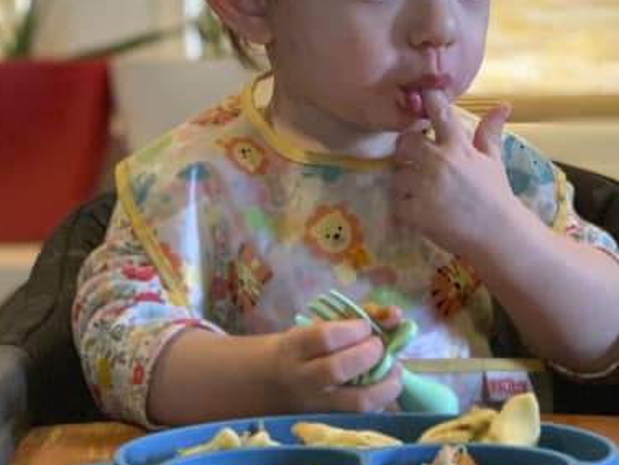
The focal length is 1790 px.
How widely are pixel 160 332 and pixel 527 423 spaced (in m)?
0.30

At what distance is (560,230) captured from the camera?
1152 mm

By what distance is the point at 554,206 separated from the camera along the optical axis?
116cm

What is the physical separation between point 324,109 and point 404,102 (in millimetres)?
85

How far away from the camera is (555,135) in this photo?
1617 millimetres

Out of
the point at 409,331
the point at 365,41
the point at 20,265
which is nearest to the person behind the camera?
the point at 409,331

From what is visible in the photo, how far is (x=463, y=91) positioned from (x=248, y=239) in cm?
17

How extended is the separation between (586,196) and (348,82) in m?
0.30

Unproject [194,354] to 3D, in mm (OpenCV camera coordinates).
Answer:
(-66, 69, 1021)

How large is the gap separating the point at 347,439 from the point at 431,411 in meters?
0.11

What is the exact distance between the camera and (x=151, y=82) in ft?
6.67

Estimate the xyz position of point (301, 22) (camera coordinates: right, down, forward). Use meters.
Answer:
(0.00, -0.13, 1.08)

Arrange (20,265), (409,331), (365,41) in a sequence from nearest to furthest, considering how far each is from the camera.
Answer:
(409,331) < (365,41) < (20,265)

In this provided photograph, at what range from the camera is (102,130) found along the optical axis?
86.2 inches

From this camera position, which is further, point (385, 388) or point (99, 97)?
point (99, 97)

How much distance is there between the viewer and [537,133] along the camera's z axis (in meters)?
1.29

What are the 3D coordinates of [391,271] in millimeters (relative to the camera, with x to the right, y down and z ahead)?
(51, 24, 1116)

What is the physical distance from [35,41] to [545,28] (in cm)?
66

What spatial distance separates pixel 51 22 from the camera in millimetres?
2294

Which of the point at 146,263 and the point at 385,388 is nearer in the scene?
the point at 385,388

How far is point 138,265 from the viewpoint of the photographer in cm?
112

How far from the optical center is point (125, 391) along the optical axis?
105cm

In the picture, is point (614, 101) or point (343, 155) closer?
point (343, 155)
